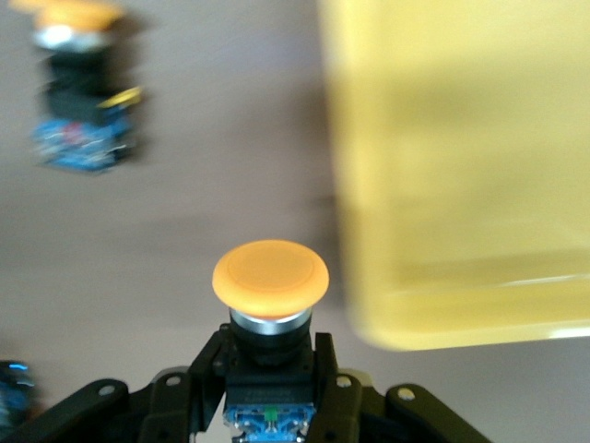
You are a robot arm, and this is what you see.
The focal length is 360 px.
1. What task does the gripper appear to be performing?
Picking up and moving a push button
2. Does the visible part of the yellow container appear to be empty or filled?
The visible part of the yellow container appears to be empty.
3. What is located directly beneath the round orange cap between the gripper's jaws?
A silver metallic ring is directly beneath the orange cap.
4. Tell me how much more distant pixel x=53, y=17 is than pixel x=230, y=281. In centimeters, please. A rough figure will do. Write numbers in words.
Five centimetres.
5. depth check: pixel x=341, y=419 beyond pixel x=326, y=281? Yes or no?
No.
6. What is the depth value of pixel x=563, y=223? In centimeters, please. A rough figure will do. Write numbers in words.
Twenty-two centimetres.
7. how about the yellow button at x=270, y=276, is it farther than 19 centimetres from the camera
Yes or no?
No.
